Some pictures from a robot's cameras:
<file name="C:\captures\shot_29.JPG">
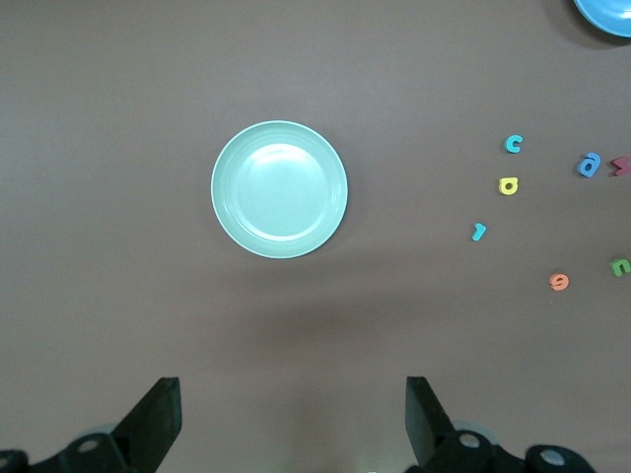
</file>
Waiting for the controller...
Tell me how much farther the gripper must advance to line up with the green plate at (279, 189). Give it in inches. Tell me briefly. Approximately 16.3 inches.
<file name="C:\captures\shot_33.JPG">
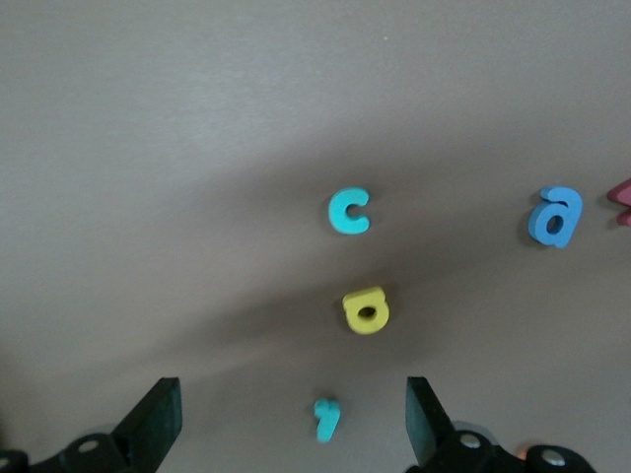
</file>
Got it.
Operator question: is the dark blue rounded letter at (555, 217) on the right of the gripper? Yep
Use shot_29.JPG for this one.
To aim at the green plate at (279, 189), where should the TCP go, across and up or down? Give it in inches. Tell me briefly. Move 1.9 inches to the left and 4.0 inches up.
